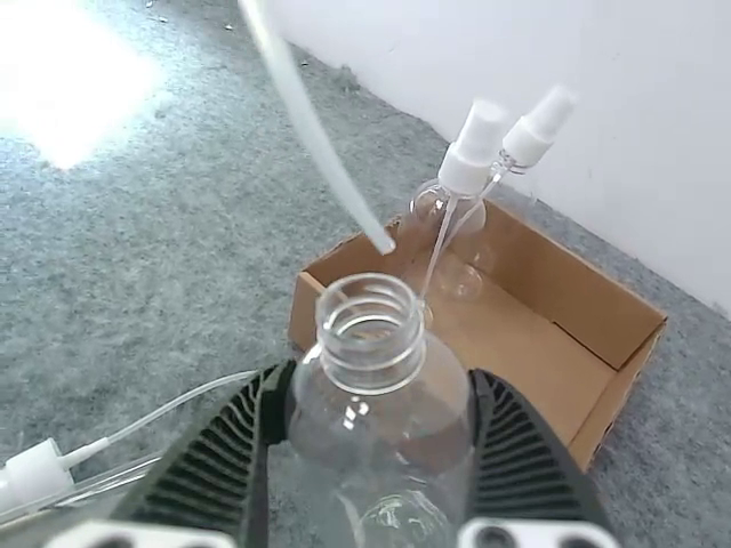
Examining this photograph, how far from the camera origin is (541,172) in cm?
48.6

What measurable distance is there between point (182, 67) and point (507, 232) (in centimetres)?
36.2

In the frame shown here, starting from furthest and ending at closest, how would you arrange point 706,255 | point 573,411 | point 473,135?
point 706,255 > point 573,411 > point 473,135

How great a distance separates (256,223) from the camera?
14.43 inches

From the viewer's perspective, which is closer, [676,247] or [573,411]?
[573,411]

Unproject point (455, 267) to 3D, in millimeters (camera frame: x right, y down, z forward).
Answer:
(58, -6, 379)

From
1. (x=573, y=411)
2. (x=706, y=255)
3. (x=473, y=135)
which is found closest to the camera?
(x=473, y=135)

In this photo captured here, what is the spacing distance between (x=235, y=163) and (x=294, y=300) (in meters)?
0.185

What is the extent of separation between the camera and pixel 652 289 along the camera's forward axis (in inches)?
17.05

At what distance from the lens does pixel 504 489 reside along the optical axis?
0.283 feet

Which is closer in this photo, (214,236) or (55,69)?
(214,236)

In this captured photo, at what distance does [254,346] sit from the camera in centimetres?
29.1

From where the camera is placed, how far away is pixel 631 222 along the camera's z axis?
45.3cm

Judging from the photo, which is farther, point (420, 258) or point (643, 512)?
point (420, 258)

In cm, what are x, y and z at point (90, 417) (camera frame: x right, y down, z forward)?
(-13.3, 6.6, 24.1)

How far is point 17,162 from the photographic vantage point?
0.353 m

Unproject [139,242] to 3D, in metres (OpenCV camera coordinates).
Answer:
(-0.149, -0.021, 0.327)

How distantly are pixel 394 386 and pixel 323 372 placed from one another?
1.6 cm

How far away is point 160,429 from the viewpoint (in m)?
0.244

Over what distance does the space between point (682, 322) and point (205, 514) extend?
0.428 meters

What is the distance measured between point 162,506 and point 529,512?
5.7 cm

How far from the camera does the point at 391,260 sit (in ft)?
1.137

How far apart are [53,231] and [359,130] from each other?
0.920ft
